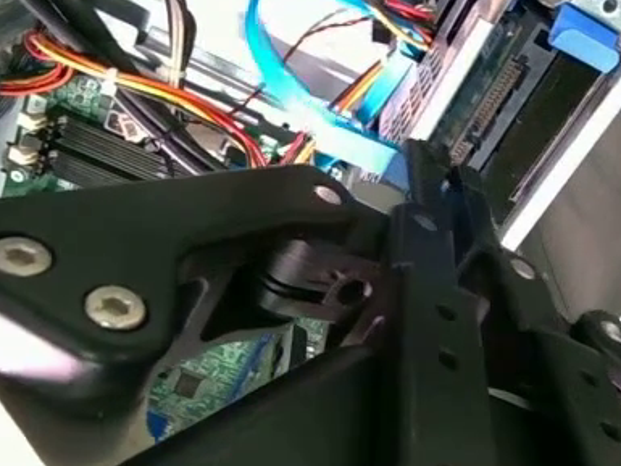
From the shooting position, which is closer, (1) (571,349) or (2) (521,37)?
(1) (571,349)

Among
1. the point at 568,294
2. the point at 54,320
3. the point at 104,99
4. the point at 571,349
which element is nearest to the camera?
the point at 54,320

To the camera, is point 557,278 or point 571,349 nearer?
point 571,349

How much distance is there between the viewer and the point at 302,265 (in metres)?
0.110

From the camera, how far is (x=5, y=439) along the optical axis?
0.073 meters

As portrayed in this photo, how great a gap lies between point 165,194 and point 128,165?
0.247 metres

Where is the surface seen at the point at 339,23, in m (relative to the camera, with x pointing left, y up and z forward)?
(-0.014, 0.100, 0.303)

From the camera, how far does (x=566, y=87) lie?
0.517 feet

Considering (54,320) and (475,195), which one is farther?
(475,195)

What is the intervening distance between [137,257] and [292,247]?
0.100 feet

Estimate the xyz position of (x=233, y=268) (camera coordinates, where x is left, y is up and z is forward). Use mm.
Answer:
(12, -6, 103)

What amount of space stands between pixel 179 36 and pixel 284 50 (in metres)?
0.074

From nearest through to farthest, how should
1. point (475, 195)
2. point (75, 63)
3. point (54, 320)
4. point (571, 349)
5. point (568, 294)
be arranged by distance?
point (54, 320), point (571, 349), point (475, 195), point (75, 63), point (568, 294)

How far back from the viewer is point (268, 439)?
73 mm

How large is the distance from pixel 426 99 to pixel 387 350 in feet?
0.370

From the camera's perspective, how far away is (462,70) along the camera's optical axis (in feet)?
0.537

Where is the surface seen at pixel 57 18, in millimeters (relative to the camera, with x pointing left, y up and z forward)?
(80, 68, 211)

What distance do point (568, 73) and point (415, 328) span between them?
101 mm

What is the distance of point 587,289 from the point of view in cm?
23.1

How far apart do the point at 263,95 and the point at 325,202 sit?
0.223 meters

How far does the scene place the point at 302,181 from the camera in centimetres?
11.5

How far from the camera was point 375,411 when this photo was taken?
0.080 metres

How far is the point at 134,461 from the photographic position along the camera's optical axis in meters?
0.068
